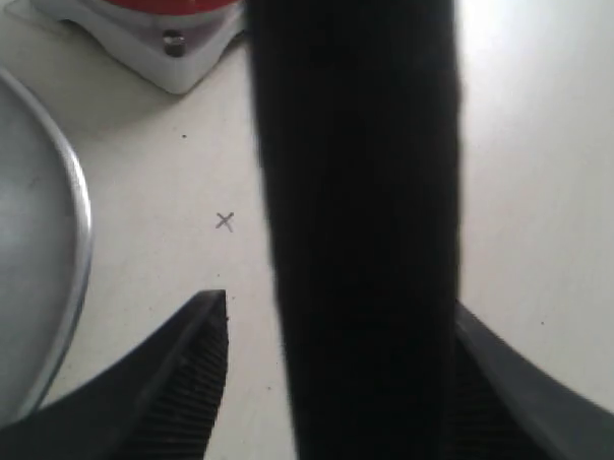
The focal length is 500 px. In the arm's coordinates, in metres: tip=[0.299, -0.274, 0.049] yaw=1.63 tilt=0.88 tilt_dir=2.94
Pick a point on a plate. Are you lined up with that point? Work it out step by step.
Plate: pixel (46, 244)
Where the gripper would land, going straight down: (265, 372)
Offset right in the picture ~ -0.080 m
Offset up in the picture ~ 0.037 m
Picture right, in the arm's axes = (cos(yaw), sin(yaw)) = (cos(1.63), sin(1.63)) = (-0.059, 0.998)
Picture up, in the arm's axes = (-sin(yaw), cos(yaw)) = (-0.998, -0.059)
Move = offset right * picture right + offset up * picture up = -0.080 * (-0.059, 0.998) + 0.037 * (-0.998, -0.059) = (-0.032, -0.082) m
Target = tip + move = (0.299, -0.274) + (-0.032, -0.082) = (0.267, -0.356) m
Length of the move = sqrt((-0.032)**2 + (-0.082)**2) = 0.088 m
Lined up (within 0.02 m)? 0.088 >= 0.02, so no
